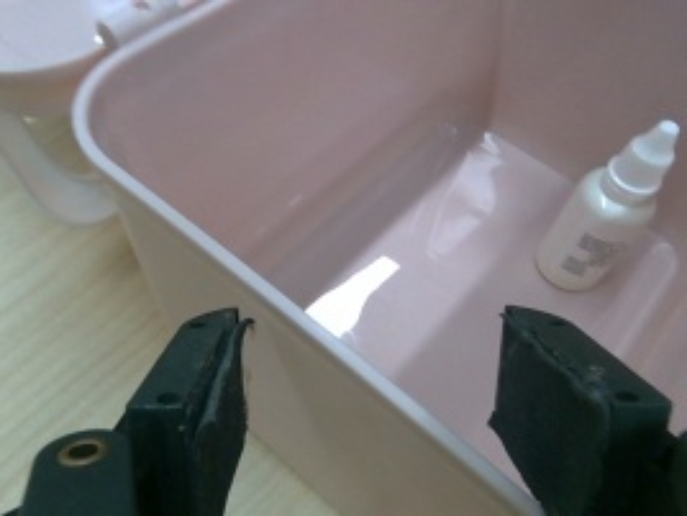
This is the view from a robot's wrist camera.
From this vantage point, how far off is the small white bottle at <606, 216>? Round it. Roughly 9in
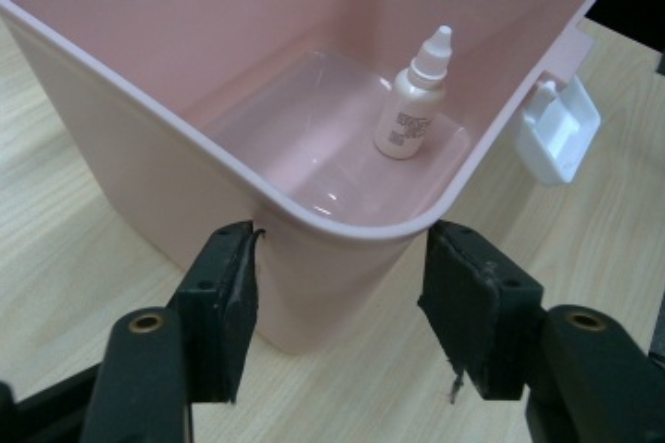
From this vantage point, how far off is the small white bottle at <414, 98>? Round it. Roughly 9in
